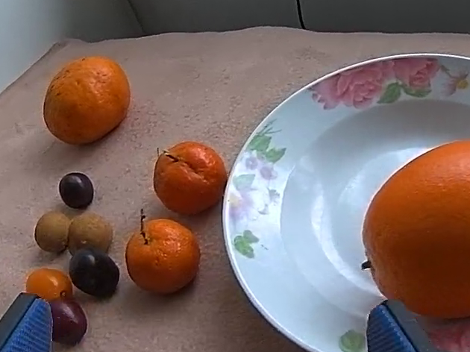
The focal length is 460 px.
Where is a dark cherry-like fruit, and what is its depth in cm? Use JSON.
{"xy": [92, 272], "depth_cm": 23.3}
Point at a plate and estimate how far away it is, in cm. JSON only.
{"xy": [308, 171], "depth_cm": 23.3}
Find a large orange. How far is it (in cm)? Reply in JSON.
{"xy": [457, 231], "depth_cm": 12.9}
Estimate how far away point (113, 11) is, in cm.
60.5
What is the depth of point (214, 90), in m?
0.335
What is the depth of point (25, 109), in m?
0.446
